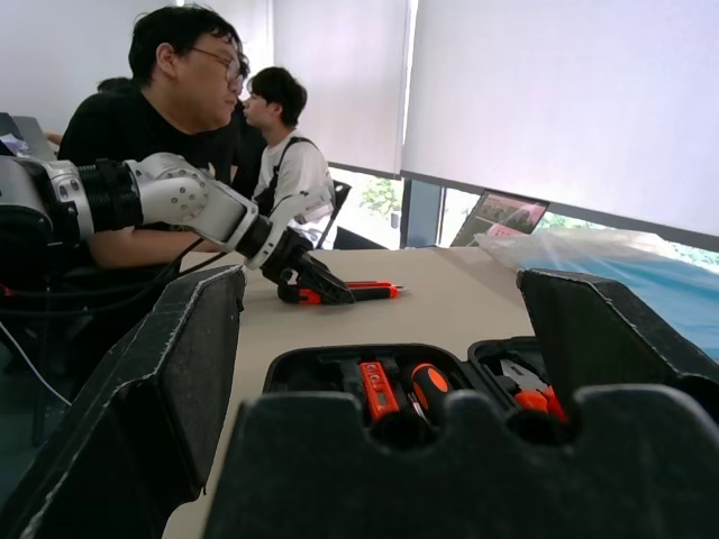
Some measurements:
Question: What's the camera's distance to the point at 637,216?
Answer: The camera is 88.8 centimetres from the point at 637,216.

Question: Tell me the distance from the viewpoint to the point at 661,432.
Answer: The camera is 4.6 centimetres from the point at 661,432.

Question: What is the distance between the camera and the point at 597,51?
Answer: The point at 597,51 sits about 95.5 centimetres away.

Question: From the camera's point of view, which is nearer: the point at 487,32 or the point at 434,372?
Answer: Pretty sure it's the point at 434,372.

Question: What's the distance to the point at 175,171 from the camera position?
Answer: The camera is 39.6 centimetres from the point at 175,171.

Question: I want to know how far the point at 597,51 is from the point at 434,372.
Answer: Straight line: 96.2 centimetres.

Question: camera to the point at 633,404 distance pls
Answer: Depth: 5.0 centimetres.

